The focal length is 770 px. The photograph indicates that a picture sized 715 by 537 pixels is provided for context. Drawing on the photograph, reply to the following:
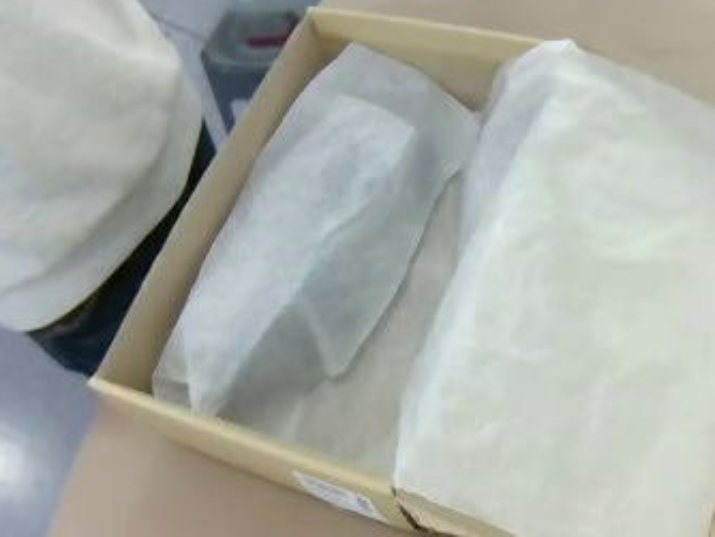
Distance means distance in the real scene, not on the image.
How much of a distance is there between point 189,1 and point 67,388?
3.986ft

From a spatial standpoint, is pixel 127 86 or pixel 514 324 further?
pixel 127 86

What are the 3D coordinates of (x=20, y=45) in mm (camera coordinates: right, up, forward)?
(-240, 160, 501)

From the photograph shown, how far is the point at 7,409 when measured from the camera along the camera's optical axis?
1.707 metres

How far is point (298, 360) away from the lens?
52.3 cm

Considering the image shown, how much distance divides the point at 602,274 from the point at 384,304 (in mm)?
183

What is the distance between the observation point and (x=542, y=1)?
0.701m

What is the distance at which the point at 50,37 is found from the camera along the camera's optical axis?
51.9cm

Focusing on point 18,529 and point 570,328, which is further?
point 18,529

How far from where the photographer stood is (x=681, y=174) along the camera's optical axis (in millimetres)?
455

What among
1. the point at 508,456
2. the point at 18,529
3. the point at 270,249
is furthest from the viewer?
the point at 18,529

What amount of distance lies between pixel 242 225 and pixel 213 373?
4.25 inches

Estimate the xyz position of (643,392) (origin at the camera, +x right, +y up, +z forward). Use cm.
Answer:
(16.3, -7.0, 41.6)

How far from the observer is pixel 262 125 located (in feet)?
1.834

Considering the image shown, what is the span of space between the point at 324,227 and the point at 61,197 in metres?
0.232

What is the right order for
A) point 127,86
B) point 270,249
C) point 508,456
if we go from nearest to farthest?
point 508,456 → point 270,249 → point 127,86

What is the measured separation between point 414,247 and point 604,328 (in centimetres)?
19.0

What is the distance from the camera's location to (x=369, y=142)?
0.511 m

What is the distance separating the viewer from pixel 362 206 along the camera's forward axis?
19.44 inches

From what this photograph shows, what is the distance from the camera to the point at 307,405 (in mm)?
546

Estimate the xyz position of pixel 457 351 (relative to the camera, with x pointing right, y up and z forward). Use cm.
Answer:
(5.2, -4.4, 40.3)

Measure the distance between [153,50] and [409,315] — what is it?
32.1 cm

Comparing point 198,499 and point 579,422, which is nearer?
point 579,422
